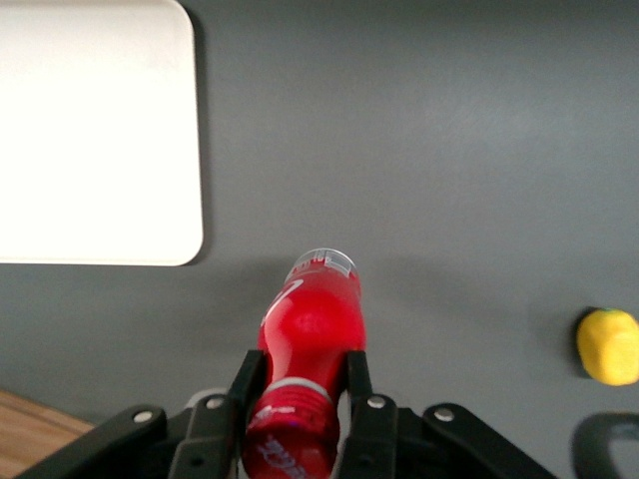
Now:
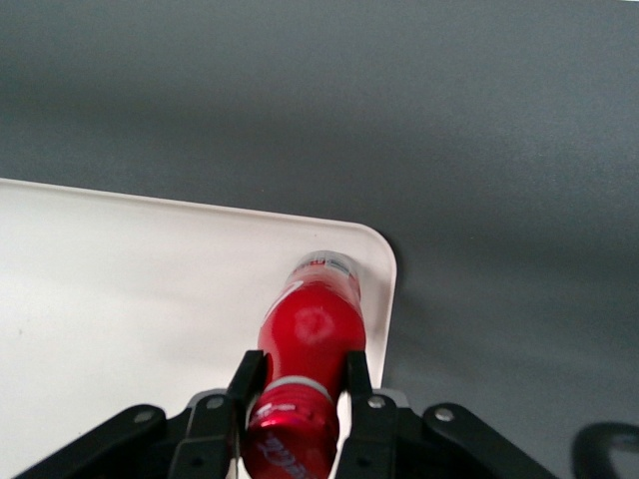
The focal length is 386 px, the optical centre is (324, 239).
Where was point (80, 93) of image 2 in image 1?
out of view
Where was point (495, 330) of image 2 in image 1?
[275, 68]
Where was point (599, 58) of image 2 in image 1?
out of view
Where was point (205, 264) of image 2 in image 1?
[50, 50]
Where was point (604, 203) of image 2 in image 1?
out of view
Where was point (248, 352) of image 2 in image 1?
on the gripper
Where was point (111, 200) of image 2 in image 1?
out of view
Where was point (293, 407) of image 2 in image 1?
moved
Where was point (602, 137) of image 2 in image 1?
out of view
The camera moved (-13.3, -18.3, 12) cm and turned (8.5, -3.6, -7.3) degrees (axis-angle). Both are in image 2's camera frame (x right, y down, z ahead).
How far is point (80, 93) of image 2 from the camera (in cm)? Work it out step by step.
Match in image 1: out of view, so can't triangulate
Estimated depth: about 31.6 cm
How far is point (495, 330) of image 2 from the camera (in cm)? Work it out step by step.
Match in image 1: (275, 68)
Lens distortion: small
Corrected for the turn = (275, 68) rotated by (-8.5, 3.6, 7.3) degrees = (319, 130)
Parallax in y = 130 - 330 = -200 px
Pixels from centre = 130 - 239 = -109 px
Depth = (focal length * move down - pixels from centre * move ahead) / parallax = (386 * (-18.3) - (-109) * 12) / (-200) = (-7063.8 - (-1308)) / (-200) = -5755.8 / (-200) = 28.8 cm
